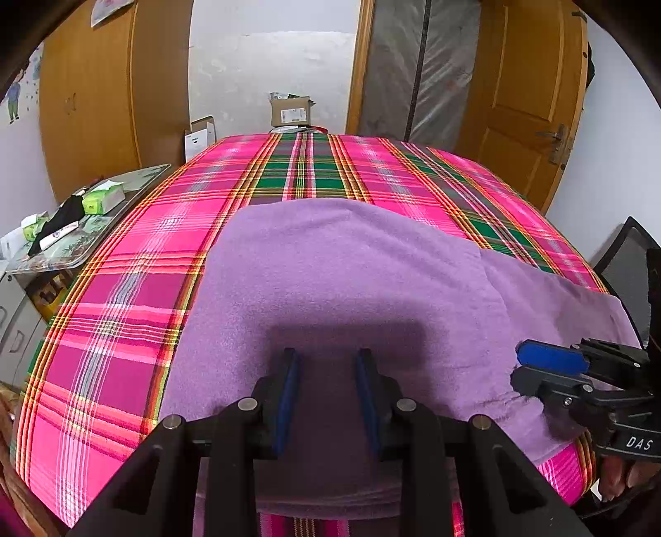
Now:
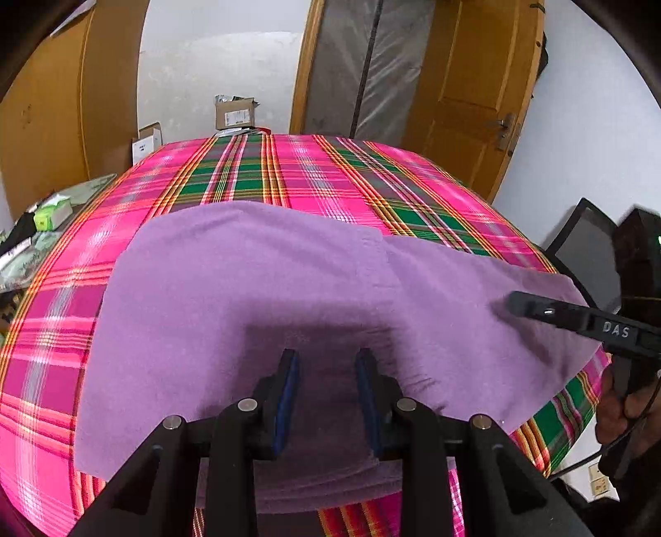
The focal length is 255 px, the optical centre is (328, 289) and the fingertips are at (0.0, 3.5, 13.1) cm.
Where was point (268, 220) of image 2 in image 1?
[379, 223]
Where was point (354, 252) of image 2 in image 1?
[460, 264]
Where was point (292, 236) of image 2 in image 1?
[406, 243]
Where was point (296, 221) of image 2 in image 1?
[407, 228]
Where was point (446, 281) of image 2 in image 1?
[526, 296]
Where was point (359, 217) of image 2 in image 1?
[443, 227]
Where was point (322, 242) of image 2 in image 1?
[433, 252]
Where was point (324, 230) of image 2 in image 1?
[432, 240]
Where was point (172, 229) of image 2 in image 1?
[275, 222]
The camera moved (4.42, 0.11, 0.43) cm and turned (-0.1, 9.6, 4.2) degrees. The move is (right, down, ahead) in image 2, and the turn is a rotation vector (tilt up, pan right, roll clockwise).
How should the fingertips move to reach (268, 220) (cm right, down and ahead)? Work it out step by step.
In image 1: (379, 223)
Lens distortion: small
Without the rotation = (379, 223) rotated by (0.1, -9.6, -4.2) degrees = (331, 222)
Shift in x = 331 - 268 = 63 px
Pixels from centre = 331 - 328 = 3 px
Depth = (focal length * move right - pixels from centre * move ahead) / shift = (255 * 4.42 - 3 * 0.43) / 63 = (1127.1 - 1.29) / 63 = 1125.81 / 63 = 17.9 cm
Right of the camera: about -4.4 cm
Down from the camera: about -5.1 cm
From the fingertips = (right, down, depth) - fingertips = (-4.4, -5.1, 17.9) - (0.0, 3.5, 13.1) = (-4.4, -8.6, 4.8) cm
Between the fingers? no
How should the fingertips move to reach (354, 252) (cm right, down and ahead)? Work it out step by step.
In image 1: (460, 264)
Lens distortion: too large to triangulate
Depth: about 18.1 cm
Right of the camera = (x - centre x) * depth / focal length = (354 - 328) * 18.1 / 255 = 1.8 cm
Down from the camera = (y - centre y) * depth / focal length = (252 - 289) * 18.1 / 255 = -2.6 cm
From the fingertips = (right, down, depth) - fingertips = (1.8, -2.6, 18.1) - (0.0, 3.5, 13.1) = (1.8, -6.1, 5.0) cm
Between the fingers? no
